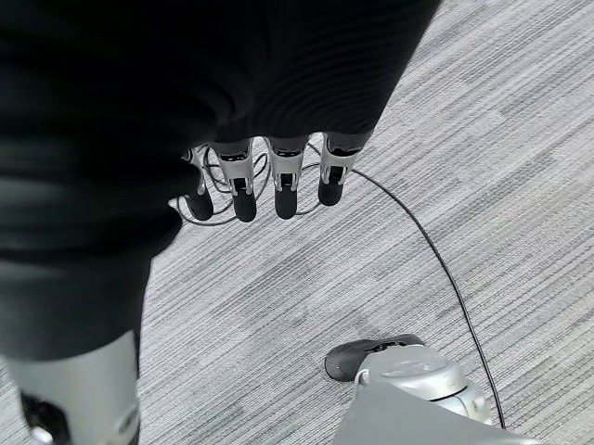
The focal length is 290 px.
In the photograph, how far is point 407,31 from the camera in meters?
0.060

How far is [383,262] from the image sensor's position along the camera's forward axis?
1.979ft

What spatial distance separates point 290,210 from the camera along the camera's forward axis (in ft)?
0.708

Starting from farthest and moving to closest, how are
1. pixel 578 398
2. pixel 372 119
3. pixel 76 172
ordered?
pixel 578 398, pixel 372 119, pixel 76 172

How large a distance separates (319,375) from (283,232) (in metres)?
0.310

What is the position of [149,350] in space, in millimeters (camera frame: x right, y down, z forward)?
(-321, 276, 711)

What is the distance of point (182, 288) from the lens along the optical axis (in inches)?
27.78

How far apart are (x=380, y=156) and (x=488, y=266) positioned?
1.017ft

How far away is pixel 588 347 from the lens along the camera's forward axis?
52.3 centimetres

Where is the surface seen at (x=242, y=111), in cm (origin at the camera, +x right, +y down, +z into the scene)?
(-0.9, -2.9, 6.8)

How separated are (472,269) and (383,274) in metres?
0.169

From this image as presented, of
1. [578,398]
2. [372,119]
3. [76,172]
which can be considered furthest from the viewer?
[578,398]

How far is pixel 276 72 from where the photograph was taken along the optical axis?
0.061 meters

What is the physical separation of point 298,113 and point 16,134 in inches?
2.27

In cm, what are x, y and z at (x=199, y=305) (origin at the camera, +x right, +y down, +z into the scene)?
(-19.6, 16.1, 68.9)

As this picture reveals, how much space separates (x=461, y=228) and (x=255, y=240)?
43.2cm

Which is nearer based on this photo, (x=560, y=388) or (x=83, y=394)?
(x=83, y=394)

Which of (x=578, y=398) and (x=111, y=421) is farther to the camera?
(x=578, y=398)

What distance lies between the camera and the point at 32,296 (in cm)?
5.0

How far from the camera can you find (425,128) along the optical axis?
644 mm

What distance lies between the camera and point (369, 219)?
62.1 centimetres

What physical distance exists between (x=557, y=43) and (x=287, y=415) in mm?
989
